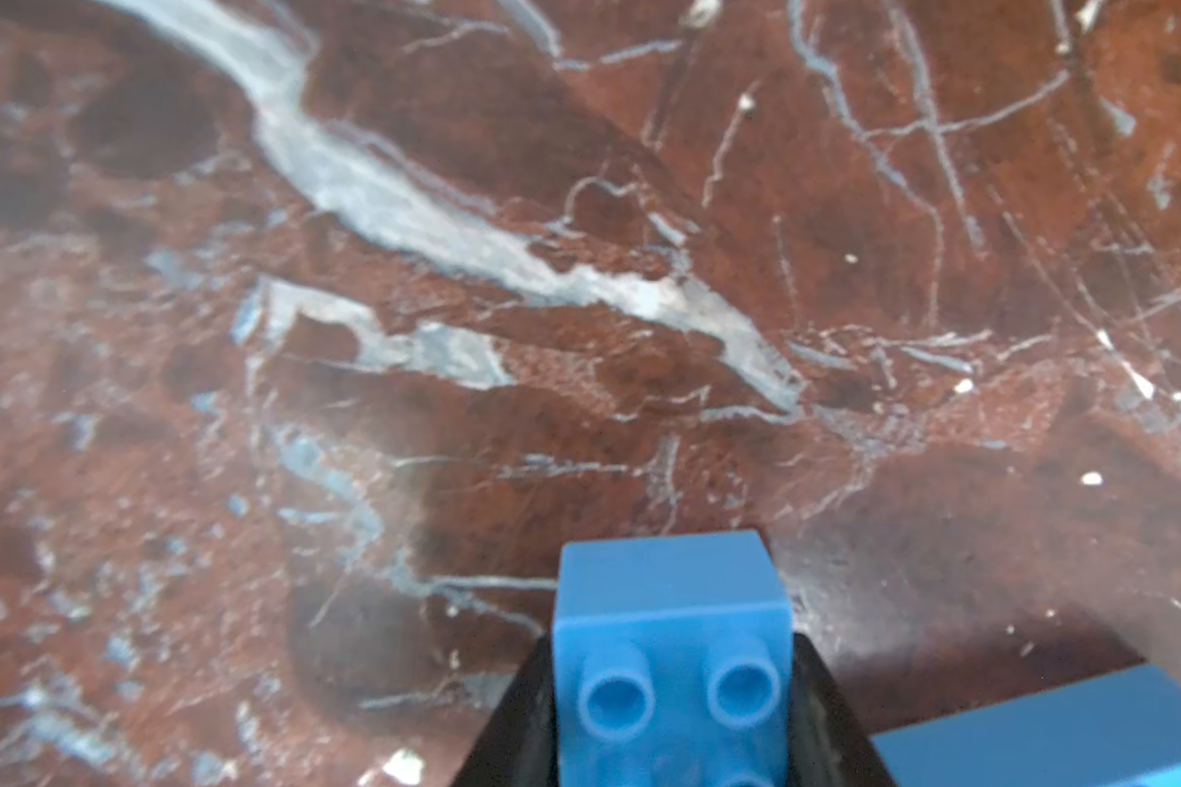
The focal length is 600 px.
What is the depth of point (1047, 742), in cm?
10.2
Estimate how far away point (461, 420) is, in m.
0.089
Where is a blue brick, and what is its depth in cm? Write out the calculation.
Position in the image: (671, 640)
Endpoints: (556, 698), (786, 698)
Apparent size = 786 − 556 = 230 px
Real size ≈ 3.0 cm
Distance = focal length × real size / apparent size = 600 × 3.0 / 230 = 7.8 cm
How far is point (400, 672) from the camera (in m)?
0.095
